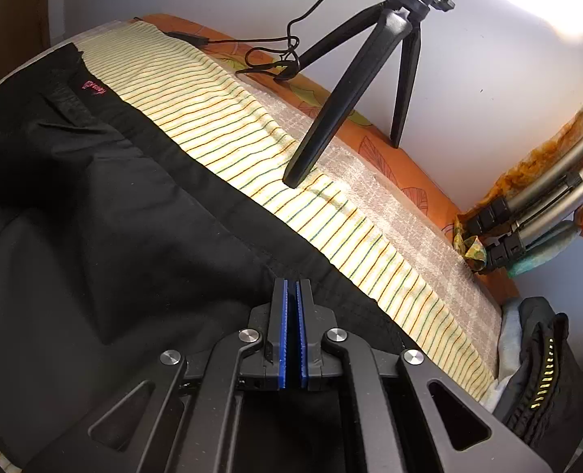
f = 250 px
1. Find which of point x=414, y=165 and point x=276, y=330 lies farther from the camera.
point x=414, y=165
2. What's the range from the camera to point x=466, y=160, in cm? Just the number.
22.4
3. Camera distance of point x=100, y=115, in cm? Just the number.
13.8
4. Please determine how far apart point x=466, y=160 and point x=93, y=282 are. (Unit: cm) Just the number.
34.4
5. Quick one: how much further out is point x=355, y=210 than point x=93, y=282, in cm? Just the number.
9.3
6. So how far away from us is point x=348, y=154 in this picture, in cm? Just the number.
21.9
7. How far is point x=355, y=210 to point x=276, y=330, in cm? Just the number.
13.4
